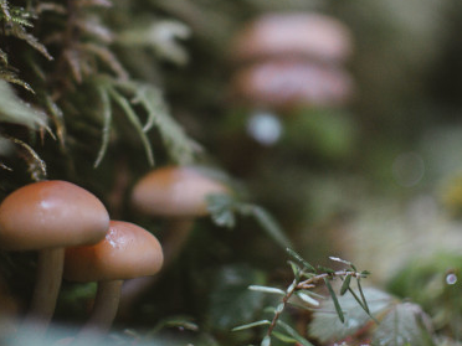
the depth at the mushroom at column 49, row 231 in centimetres? Leave out the unit. -> 14.9
